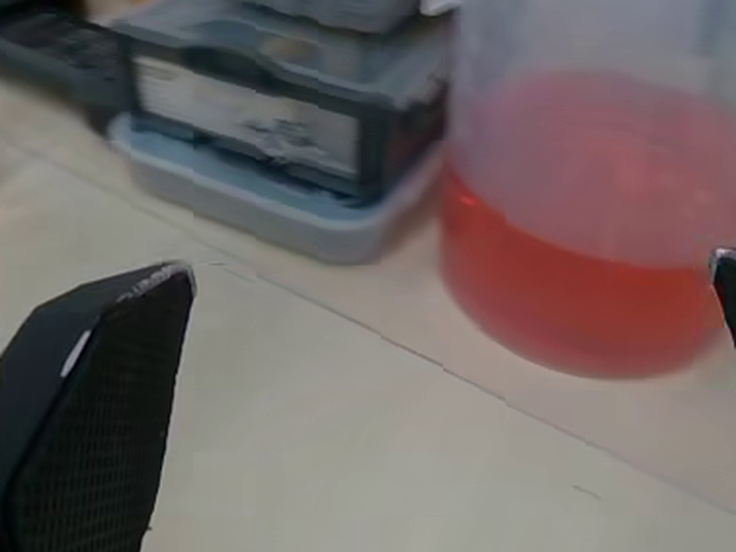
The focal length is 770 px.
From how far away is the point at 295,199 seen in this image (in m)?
0.393

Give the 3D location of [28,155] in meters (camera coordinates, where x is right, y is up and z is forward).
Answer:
(-0.209, 0.075, 0.469)

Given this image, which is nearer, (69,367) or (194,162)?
(69,367)

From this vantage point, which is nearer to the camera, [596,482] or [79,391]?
[79,391]

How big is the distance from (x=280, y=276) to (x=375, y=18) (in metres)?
0.142

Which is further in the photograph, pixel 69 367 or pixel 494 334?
pixel 494 334

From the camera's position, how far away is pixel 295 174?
404 mm

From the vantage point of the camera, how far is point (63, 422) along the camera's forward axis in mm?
65

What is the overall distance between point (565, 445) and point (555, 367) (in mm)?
38

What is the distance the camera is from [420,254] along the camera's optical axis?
414 mm

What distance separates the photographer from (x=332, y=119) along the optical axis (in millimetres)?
377

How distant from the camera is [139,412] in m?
0.083

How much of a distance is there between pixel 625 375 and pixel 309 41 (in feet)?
0.751

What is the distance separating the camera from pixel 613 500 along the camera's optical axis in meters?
0.317

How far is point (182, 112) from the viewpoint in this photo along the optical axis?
41.8cm

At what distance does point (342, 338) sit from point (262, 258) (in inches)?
2.69

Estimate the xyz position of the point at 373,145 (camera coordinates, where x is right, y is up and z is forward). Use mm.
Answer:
(3, 65, 374)

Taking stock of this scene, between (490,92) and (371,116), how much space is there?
0.076 metres

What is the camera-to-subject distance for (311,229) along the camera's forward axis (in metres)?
0.385

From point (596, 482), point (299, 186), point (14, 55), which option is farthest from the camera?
point (14, 55)

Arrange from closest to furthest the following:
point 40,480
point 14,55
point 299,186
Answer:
point 40,480
point 299,186
point 14,55

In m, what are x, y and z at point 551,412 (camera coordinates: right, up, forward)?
(0.082, -0.061, 0.349)

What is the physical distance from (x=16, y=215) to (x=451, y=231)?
24.6 centimetres
